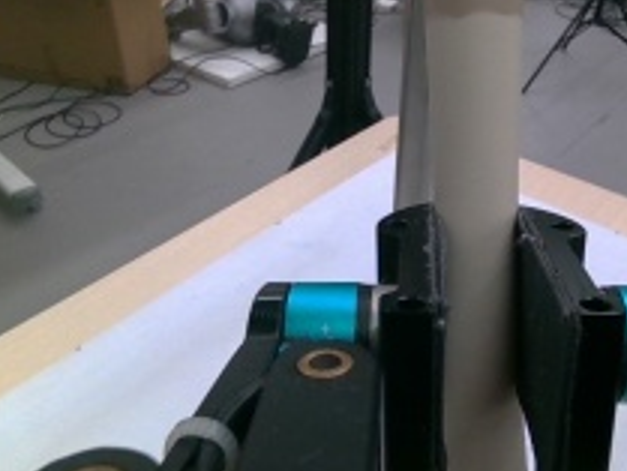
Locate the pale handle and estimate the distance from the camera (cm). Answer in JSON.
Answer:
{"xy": [466, 172], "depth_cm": 8.3}

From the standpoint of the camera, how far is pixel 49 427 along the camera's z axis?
0.43 m

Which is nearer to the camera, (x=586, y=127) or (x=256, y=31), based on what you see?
(x=586, y=127)

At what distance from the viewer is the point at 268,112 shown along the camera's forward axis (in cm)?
219.4

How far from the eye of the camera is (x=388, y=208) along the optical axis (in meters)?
0.62

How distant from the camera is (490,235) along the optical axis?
8.6 cm

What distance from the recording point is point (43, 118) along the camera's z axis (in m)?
2.15

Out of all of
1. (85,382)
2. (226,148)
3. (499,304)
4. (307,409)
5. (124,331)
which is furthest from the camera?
(226,148)

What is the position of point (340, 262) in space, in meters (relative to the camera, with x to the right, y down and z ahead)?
(0.025, 0.023, 0.560)

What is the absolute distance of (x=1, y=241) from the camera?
1.64 meters

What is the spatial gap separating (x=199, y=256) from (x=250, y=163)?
1.37 metres

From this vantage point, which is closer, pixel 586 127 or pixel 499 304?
pixel 499 304

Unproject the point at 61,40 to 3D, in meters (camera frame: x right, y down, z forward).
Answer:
(-0.805, -0.635, 2.250)

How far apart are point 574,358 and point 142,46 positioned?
2397mm

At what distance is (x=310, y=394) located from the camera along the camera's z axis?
2.61 inches

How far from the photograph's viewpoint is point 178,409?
0.44 m

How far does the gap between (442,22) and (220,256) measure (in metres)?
0.50

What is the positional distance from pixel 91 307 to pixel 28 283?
3.535ft
